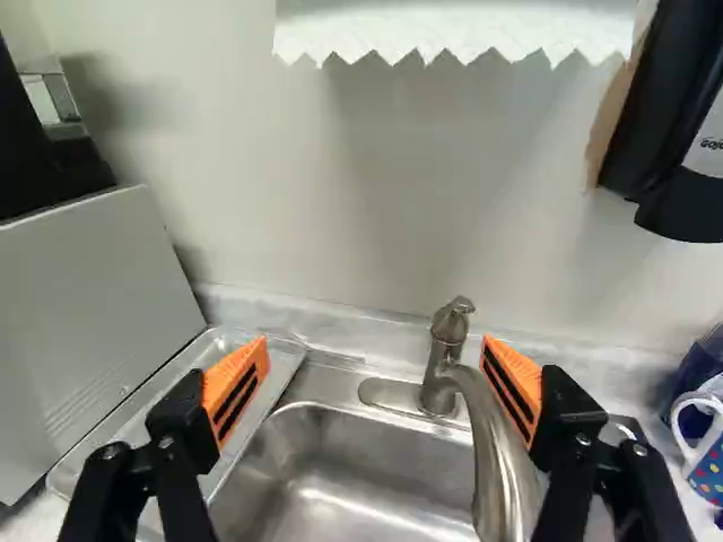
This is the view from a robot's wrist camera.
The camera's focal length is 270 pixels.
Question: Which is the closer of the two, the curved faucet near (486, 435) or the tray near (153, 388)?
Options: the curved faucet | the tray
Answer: the curved faucet

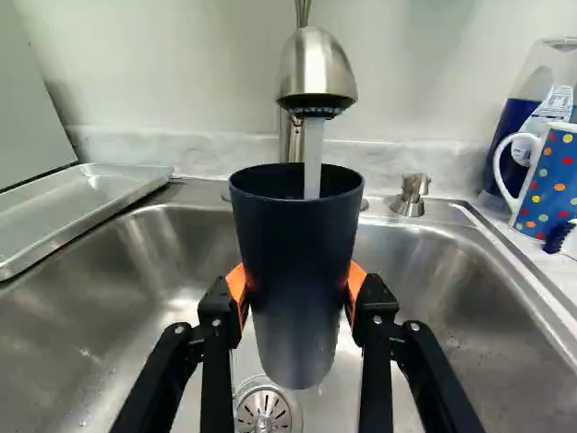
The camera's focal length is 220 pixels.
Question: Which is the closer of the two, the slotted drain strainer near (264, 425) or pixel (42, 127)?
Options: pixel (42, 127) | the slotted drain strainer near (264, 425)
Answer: the slotted drain strainer near (264, 425)

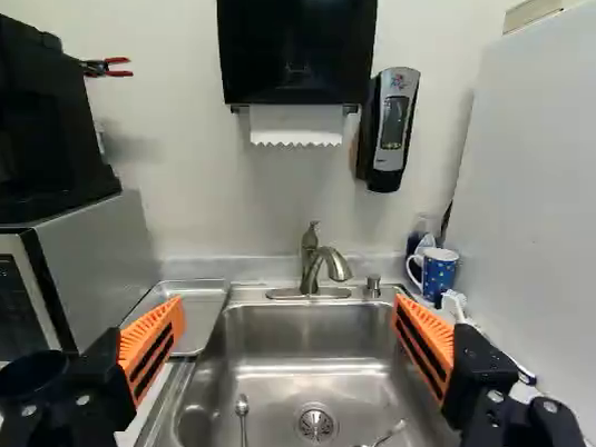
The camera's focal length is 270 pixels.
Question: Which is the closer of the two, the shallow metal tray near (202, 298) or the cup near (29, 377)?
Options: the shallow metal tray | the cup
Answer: the cup

